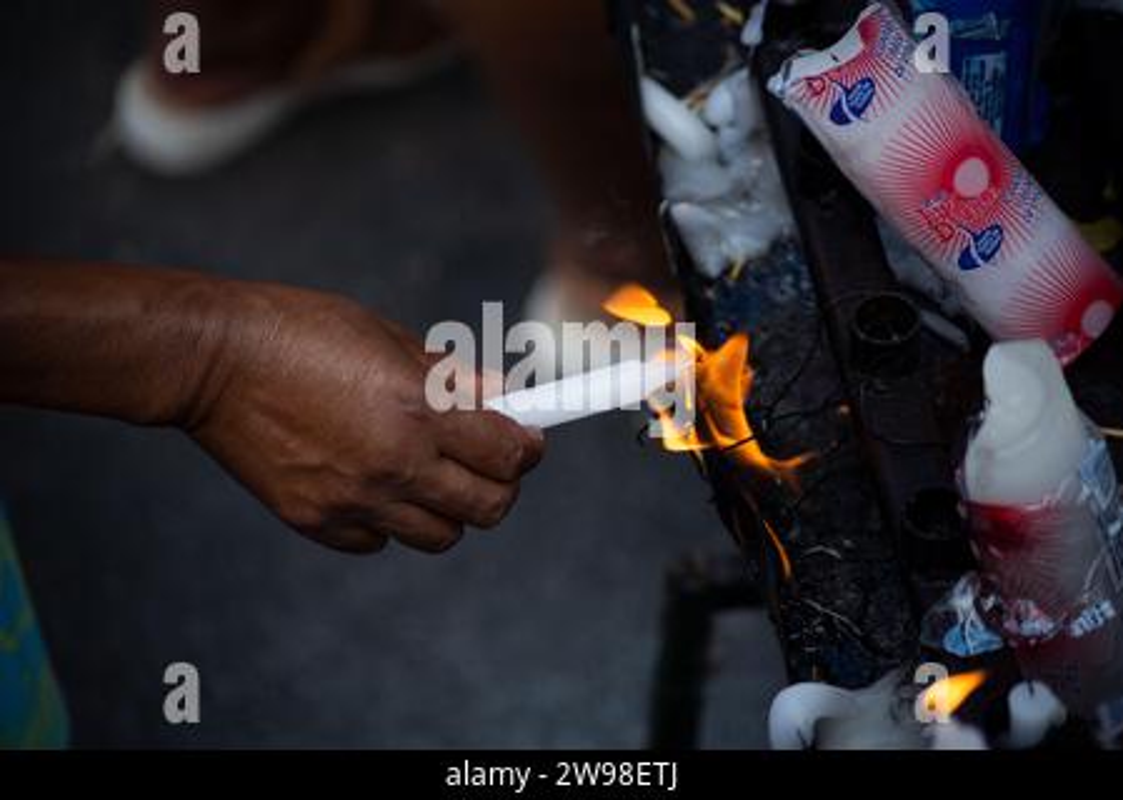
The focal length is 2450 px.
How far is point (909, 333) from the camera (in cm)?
98.3
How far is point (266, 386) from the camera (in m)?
1.05
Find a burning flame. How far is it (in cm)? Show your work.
Position in the image: (709, 393)
Edge pixels: (629, 286), (789, 481)
Size in the image = sqrt((789 - 629)**2 + (481 - 286)**2) = 252 px
Physical size ~ 10.7 cm
Distance = focal length * physical size / size in the image = 2450 * 10.7 / 252 = 104.0 cm
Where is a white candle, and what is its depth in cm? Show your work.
Position in the image: (591, 393)
Edge pixels: (488, 408), (689, 366)
Size in the image = sqrt((689 - 488)**2 + (408 - 366)**2) = 205 px
Physical size ~ 8.4 cm
Distance = focal length * physical size / size in the image = 2450 * 8.4 / 205 = 100.4 cm
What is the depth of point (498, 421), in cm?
103.5
